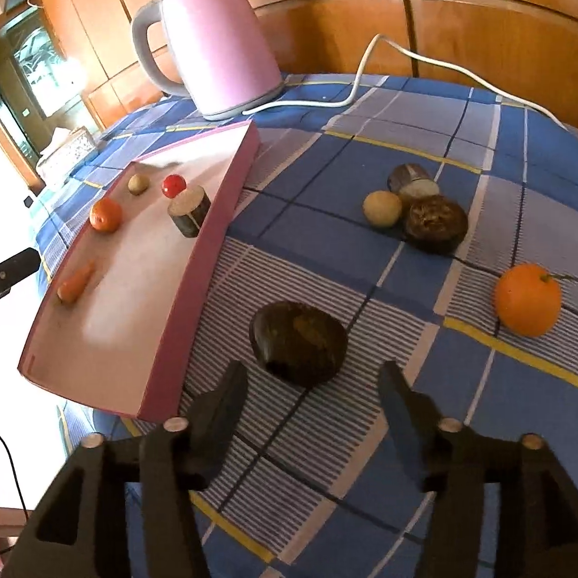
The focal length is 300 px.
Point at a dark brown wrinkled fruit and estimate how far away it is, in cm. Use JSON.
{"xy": [300, 343], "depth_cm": 12.3}
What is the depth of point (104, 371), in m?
0.17
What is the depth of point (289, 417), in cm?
13.8
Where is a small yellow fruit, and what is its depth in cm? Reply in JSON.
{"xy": [381, 208], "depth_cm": 18.6}
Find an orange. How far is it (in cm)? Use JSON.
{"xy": [526, 297], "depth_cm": 12.1}
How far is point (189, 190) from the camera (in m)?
0.22
